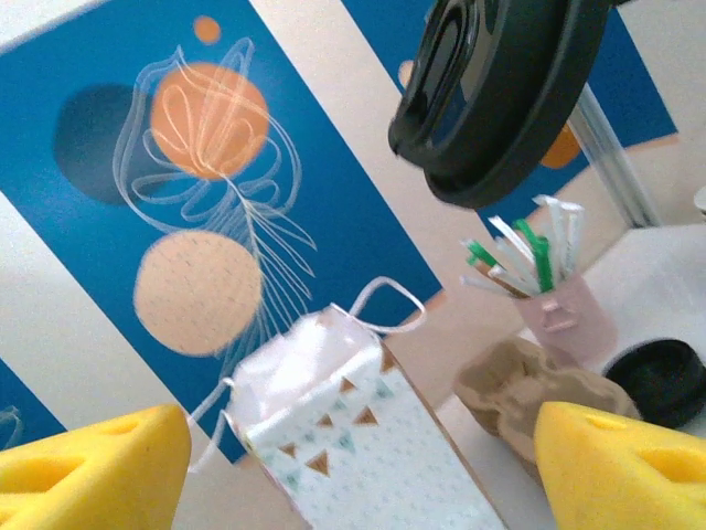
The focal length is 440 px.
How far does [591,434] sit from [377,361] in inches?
8.69

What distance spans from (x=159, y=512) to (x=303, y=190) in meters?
0.586

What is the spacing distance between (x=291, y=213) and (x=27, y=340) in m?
0.375

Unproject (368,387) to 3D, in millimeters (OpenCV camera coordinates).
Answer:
(10, 82, 291)

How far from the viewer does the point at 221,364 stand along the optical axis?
60.9 cm

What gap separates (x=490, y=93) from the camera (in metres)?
0.109

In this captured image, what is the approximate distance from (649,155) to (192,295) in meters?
0.776

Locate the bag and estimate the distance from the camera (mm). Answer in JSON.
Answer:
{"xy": [343, 420], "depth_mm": 292}

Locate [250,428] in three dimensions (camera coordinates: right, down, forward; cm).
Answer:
(-6.9, 11.0, 29.0)

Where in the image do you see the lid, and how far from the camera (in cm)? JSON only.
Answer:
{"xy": [502, 93], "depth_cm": 10.9}

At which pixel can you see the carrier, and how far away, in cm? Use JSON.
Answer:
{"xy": [530, 387], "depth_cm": 45.0}

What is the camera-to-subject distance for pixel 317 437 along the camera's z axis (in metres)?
0.291

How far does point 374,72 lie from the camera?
0.678m

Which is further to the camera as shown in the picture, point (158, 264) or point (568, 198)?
point (568, 198)

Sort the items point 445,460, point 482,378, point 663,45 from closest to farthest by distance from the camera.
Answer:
point 445,460 < point 482,378 < point 663,45

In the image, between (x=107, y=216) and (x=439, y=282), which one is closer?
(x=107, y=216)

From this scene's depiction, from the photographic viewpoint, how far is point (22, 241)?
1.770 feet

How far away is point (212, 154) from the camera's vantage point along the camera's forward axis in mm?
607

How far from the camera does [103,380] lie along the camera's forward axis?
1.849ft

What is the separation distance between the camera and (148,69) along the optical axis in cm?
58.4
